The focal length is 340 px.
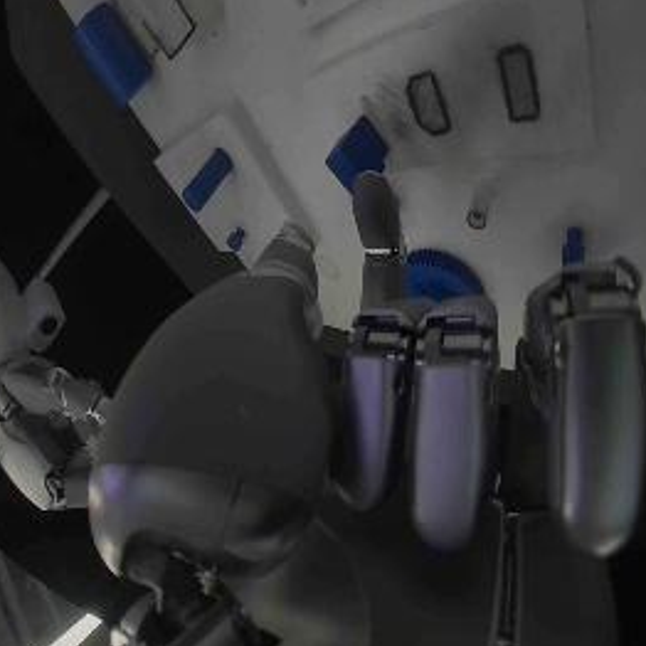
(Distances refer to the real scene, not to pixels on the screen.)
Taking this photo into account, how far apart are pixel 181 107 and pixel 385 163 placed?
167 mm

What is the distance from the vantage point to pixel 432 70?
103 mm

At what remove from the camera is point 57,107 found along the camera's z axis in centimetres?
39.5

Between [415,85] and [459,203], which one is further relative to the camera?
[459,203]

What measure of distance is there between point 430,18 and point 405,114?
0.034 m

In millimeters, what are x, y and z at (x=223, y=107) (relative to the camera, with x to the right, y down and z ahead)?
(-65, -110, 193)

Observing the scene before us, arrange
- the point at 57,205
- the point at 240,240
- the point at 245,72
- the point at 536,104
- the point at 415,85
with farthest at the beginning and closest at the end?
the point at 57,205, the point at 240,240, the point at 245,72, the point at 415,85, the point at 536,104

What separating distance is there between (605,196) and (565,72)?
49 millimetres

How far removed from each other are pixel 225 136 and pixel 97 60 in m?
0.106

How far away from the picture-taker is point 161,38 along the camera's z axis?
14.7cm

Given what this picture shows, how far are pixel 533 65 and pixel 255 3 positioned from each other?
123mm

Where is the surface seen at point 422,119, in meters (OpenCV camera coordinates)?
(0.040, -0.064, 0.120)

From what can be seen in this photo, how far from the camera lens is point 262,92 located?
0.167 metres

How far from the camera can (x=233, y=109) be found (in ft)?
0.596

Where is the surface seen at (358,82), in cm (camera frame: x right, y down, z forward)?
(1.5, -7.9, 12.4)

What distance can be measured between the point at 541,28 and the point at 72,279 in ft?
4.843

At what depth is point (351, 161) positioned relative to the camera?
4.96 inches

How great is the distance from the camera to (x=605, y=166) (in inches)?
3.67

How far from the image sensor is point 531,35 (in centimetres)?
7.5

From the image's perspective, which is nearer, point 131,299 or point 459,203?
point 459,203

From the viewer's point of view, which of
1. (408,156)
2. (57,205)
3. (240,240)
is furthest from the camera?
(57,205)

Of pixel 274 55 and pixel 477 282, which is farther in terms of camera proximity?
pixel 477 282

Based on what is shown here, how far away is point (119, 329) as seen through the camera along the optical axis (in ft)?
3.994
